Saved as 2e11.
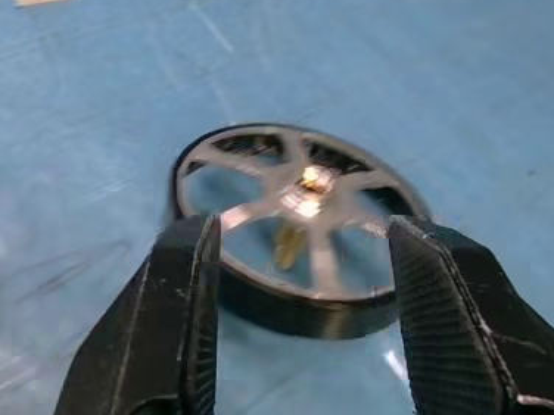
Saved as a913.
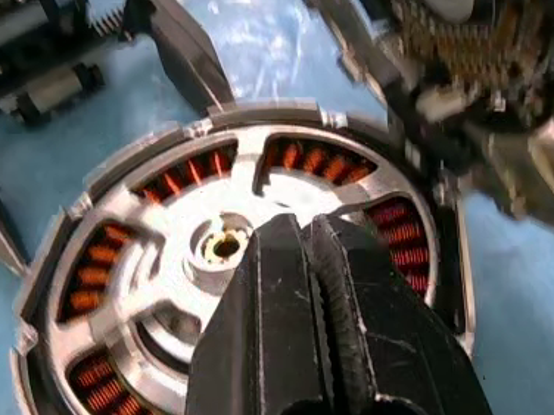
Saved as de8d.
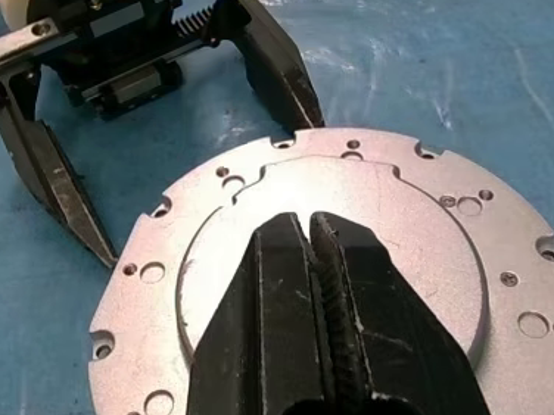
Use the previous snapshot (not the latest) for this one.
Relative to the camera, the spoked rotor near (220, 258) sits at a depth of 13 centimeters.
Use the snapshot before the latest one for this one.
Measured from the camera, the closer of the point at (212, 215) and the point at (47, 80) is the point at (212, 215).
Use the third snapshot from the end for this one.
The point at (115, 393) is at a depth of 6 centimeters.
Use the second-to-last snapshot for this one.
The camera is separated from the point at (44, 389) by 12 centimeters.
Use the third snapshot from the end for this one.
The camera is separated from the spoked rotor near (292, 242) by 18 centimeters.
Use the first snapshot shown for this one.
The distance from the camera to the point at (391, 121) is 25 centimeters.
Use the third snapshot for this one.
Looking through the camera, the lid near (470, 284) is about 11 centimeters away.
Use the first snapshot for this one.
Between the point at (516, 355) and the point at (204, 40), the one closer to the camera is the point at (516, 355).
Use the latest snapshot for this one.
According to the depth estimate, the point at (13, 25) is 19 centimeters from the camera.
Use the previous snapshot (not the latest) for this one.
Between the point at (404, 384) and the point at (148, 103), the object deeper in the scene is the point at (148, 103).
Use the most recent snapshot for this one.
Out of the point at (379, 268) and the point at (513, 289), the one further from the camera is the point at (513, 289).
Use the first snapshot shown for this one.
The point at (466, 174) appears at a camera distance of 24 centimeters.
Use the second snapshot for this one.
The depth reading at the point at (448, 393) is 6 centimeters.
